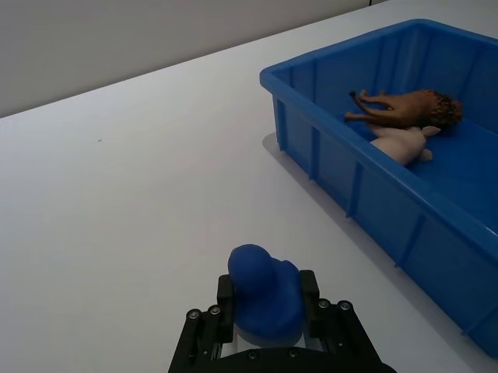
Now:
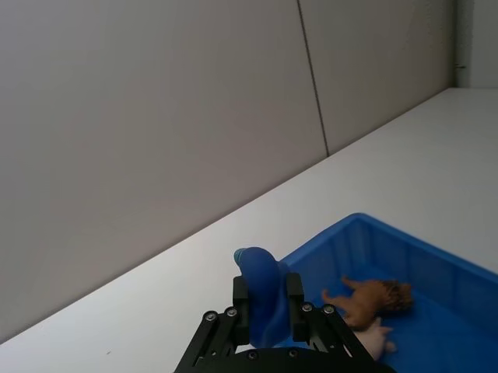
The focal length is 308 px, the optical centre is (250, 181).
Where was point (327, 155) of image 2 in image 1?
[370, 4]
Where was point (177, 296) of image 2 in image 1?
[180, 100]
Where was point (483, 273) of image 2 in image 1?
out of view
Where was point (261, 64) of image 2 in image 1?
out of view
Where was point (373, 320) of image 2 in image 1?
[416, 125]
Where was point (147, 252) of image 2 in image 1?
[148, 62]
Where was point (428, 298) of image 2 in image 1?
[476, 122]
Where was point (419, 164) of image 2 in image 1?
[481, 18]
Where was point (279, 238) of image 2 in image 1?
hidden
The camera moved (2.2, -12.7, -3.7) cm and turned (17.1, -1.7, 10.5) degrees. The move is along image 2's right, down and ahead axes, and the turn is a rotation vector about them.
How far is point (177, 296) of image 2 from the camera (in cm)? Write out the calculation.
Same point in image 1: (180, 100)
Lens distortion: small
With the camera's turn undone = (180, 100) rotated by (-17.1, 1.7, -10.5) degrees = (186, 206)
Disparity in y = 206 - 296 = -90 px
Pixels from centre = 206 - 181 = 25 px
Depth = (focal length · move down - pixels from centre · move ahead) / disparity = (308 · (-12.7) - 25 · (-3.7)) / (-90) = (-3911.6 - (-92.5)) / (-90) = -3819.1 / (-90) = 42.4 cm
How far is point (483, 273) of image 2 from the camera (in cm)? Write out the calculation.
Same point in image 1: out of view, so can't triangulate
Depth ≈ 24.5 cm
